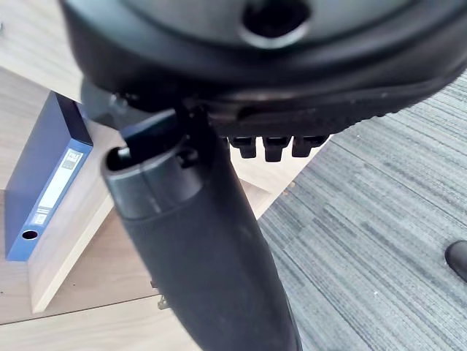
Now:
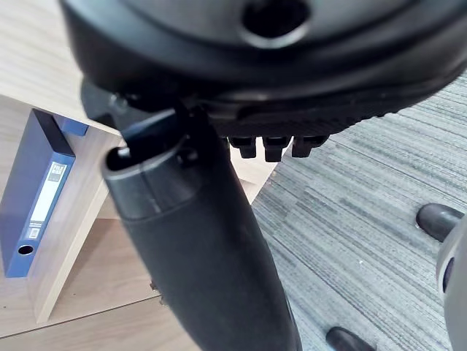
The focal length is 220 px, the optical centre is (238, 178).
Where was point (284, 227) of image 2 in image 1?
[296, 242]
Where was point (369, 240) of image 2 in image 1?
[388, 271]
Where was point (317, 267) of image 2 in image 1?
[327, 290]
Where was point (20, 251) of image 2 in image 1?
[24, 235]
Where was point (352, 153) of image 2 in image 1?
[382, 175]
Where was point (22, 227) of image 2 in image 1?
[29, 212]
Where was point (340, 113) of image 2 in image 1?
on the gripper
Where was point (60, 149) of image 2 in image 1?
[79, 136]
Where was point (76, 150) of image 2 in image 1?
[95, 138]
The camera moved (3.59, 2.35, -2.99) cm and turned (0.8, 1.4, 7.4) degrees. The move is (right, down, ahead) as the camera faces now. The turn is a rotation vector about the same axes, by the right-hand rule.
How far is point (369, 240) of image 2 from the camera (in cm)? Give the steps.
Same point in image 1: (388, 271)
Lens distortion: small
Corrected for the turn = (388, 271) rotated by (-0.8, -1.4, -7.4) degrees = (392, 253)
Disparity in x = 392 - 369 = 23 px
Pixels from centre = 392 - 238 = 154 px
Depth = (focal length · move right - pixels from centre · move ahead) / disparity = (220 · 3.59 - 154 · (-2.99)) / 23 = (789.8 - (-460.46)) / 23 = 1250.26 / 23 = 54.4 cm
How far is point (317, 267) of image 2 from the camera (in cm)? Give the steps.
Same point in image 1: (327, 290)
Lens distortion: small
Corrected for the turn = (327, 290) rotated by (-0.8, -1.4, -7.4) degrees = (335, 281)
Disparity in x = 335 - 317 = 18 px
Pixels from centre = 335 - 238 = 97 px
Depth = (focal length · move right - pixels from centre · move ahead) / disparity = (220 · 3.59 - 97 · (-2.99)) / 18 = (789.8 - (-290.03)) / 18 = 1079.83 / 18 = 60.0 cm
